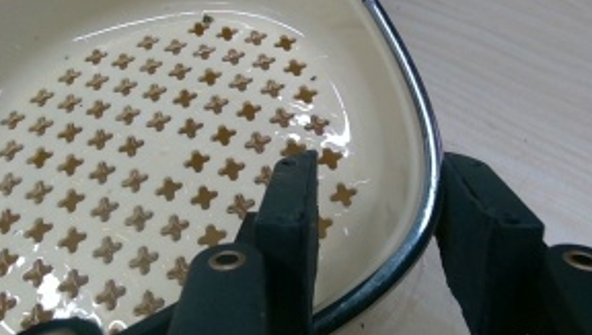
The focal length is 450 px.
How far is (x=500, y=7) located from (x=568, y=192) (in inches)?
5.67

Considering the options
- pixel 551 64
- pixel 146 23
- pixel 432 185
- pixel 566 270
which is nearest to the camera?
pixel 566 270

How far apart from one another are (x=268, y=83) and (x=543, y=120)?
169 mm

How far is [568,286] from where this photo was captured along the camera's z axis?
5.9 centimetres

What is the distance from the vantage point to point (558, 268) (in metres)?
0.063

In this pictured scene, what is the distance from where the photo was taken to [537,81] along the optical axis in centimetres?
25.9

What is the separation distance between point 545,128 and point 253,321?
239 millimetres

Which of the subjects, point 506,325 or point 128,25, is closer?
point 506,325

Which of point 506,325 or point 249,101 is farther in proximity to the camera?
point 249,101

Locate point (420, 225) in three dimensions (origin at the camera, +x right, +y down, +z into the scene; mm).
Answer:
(24, 11, 86)

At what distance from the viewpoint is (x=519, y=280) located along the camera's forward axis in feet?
0.231

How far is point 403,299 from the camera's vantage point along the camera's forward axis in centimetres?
20.7

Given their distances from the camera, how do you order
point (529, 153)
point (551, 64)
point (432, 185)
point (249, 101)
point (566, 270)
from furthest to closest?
point (551, 64) → point (529, 153) → point (249, 101) → point (432, 185) → point (566, 270)

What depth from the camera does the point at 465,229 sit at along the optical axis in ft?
0.260

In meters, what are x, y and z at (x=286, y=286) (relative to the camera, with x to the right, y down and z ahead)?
(-0.001, 0.020, 0.075)

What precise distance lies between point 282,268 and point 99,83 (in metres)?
0.148

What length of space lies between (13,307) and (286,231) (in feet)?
0.385

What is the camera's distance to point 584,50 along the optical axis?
0.872 ft

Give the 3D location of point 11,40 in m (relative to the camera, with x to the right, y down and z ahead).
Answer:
(-0.115, -0.052, 0.191)

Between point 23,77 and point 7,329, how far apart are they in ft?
0.347

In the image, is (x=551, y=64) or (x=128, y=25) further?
(x=551, y=64)

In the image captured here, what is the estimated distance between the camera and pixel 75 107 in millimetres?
187

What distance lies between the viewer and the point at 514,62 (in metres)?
0.268
